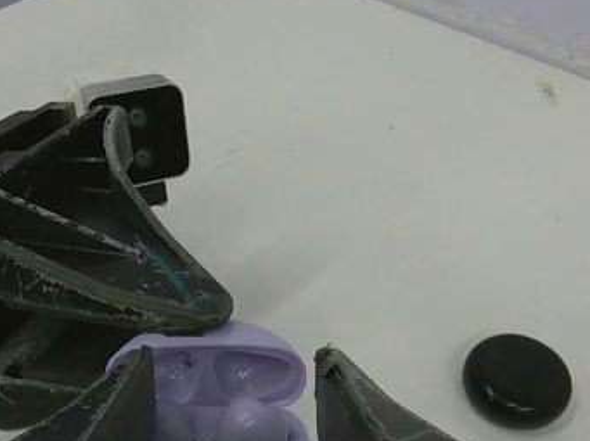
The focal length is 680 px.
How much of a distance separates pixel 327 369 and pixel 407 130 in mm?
378

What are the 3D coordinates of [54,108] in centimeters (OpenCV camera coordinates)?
(-8.5, -4.0, 23.6)

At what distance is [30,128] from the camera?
0.22 metres

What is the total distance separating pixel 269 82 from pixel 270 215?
6.05 inches

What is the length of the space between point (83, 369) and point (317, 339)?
191 millimetres

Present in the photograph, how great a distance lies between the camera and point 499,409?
1.013 feet

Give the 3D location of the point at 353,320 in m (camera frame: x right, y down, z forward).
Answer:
(0.031, 0.054, 0.362)

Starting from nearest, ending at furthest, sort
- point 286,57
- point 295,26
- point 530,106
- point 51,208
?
point 51,208 → point 530,106 → point 286,57 → point 295,26

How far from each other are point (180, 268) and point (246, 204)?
0.27m

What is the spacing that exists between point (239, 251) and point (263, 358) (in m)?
0.24

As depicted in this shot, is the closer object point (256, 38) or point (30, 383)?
point (30, 383)

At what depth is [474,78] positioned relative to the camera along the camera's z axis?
1.763ft

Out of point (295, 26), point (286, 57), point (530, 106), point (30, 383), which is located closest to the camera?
point (30, 383)

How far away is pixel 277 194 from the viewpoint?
0.44m

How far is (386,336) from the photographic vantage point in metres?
0.35

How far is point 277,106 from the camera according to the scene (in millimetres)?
513

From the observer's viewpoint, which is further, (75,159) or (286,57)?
(286,57)

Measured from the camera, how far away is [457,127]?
49.1 centimetres

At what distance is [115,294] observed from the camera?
0.519 ft

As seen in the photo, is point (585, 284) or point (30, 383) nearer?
point (30, 383)

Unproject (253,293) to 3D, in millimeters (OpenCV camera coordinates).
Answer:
(-24, 41, 377)

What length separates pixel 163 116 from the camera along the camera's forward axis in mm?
286

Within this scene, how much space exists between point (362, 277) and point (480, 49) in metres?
0.27
